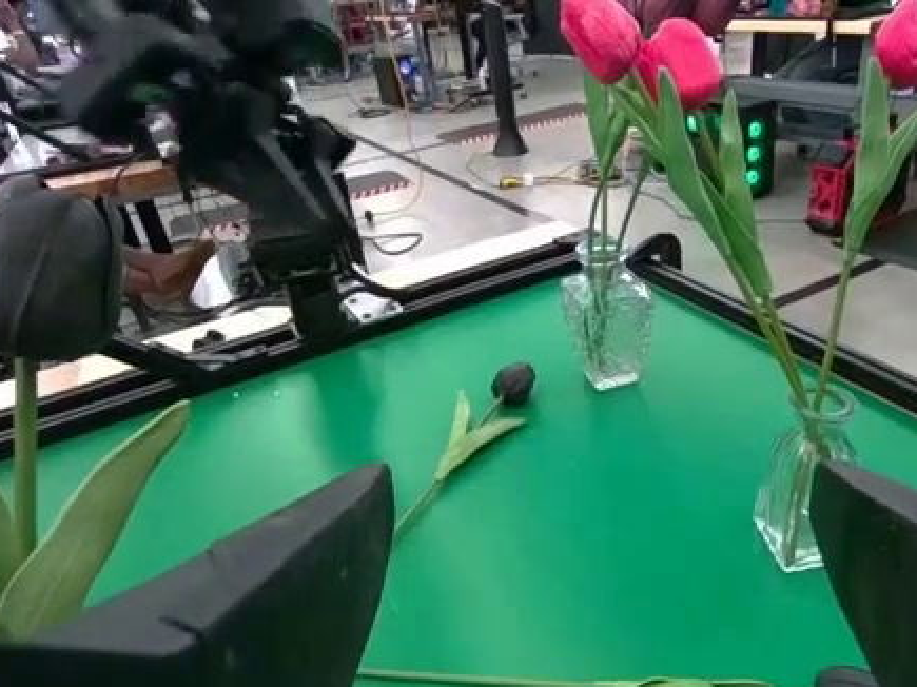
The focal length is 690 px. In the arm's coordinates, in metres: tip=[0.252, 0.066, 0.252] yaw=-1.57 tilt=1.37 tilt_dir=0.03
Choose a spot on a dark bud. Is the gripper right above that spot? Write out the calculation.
Dark bud: at (36, 270)
Going straight down, the gripper lands: below the image
Error right in the image ≈ -0.132 m
Error up in the image ≈ 0.071 m
Image right, in the arm's axes = (cos(yaw), sin(yaw)) = (cos(-1.57), sin(-1.57)) = (0.001, -1.000)
Image up, in the arm's axes = (-sin(yaw), cos(yaw)) = (1.000, 0.001)
Move = error right × image right + error up × image up = -0.132 × (0.001, -1.000) + 0.071 × (1.000, 0.001) = (0.071, 0.132) m
Goal = tip + move = (0.252, 0.066) + (0.071, 0.132) = (0.323, 0.198) m
Length of the move = √(0.071² + 0.132²) = 0.150 m
Lined up (within 0.02 m)? 0.150 ≥ 0.02, so no
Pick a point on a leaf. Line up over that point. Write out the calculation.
Leaf: at (55, 576)
Going straight down, the gripper lands: below the image
Error right in the image ≈ -0.149 m
Error up in the image ≈ 0.042 m
Image right, in the arm's axes = (cos(yaw), sin(yaw)) = (cos(-1.57), sin(-1.57)) = (0.001, -1.000)
Image up, in the arm's axes = (-sin(yaw), cos(yaw)) = (1.000, 0.001)
Move = error right × image right + error up × image up = -0.149 × (0.001, -1.000) + 0.042 × (1.000, 0.001) = (0.042, 0.149) m
Goal = tip + move = (0.252, 0.066) + (0.042, 0.149) = (0.294, 0.215) m
Length of the move = √(0.042² + 0.149²) = 0.155 m
Lined up already (within 0.02 m)? 0.155 ≥ 0.02, so no
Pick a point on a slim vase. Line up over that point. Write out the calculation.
Slim vase: at (814, 441)
Going straight down, the gripper lands: below the image
Error right in the image ≈ 0.120 m
Error up in the image ≈ 0.246 m
Image right, in the arm's axes = (cos(yaw), sin(yaw)) = (cos(-1.57), sin(-1.57)) = (0.001, -1.000)
Image up, in the arm's axes = (-sin(yaw), cos(yaw)) = (1.000, 0.001)
Move = error right × image right + error up × image up = 0.120 × (0.001, -1.000) + 0.246 × (1.000, 0.001) = (0.246, -0.120) m
Goal = tip + move = (0.252, 0.066) + (0.246, -0.120) = (0.498, -0.054) m
Length of the move = √(0.246² + (-0.120)²) = 0.274 m
Lined up already (within 0.02 m)? 0.274 ≥ 0.02, so no
